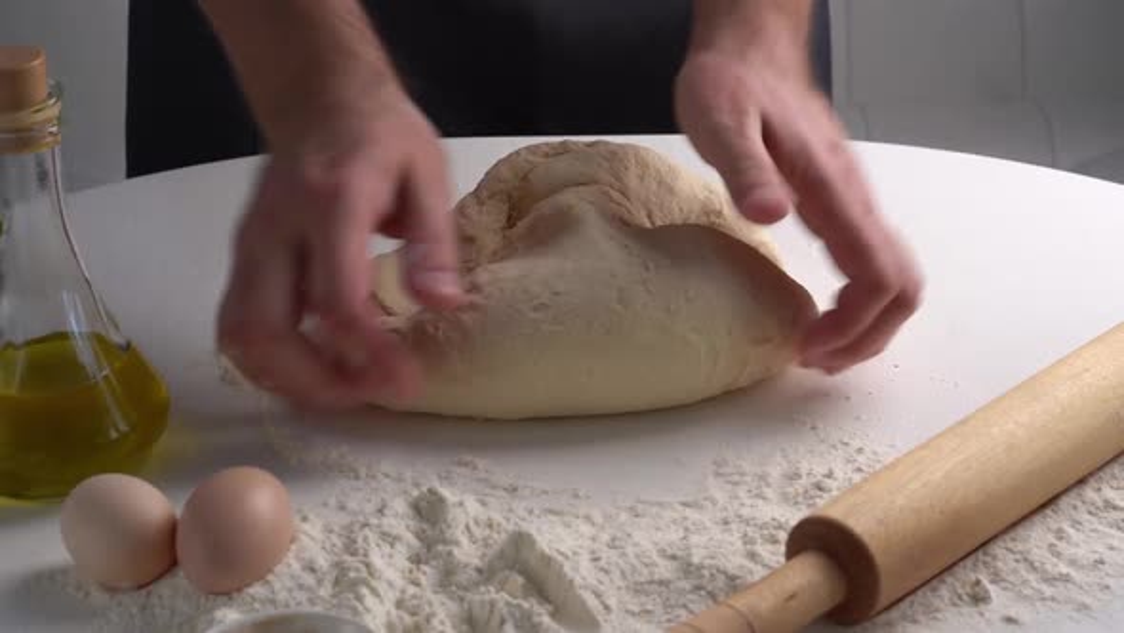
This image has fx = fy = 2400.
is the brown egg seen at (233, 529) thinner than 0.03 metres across No
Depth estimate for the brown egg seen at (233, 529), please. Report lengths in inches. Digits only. 39.7
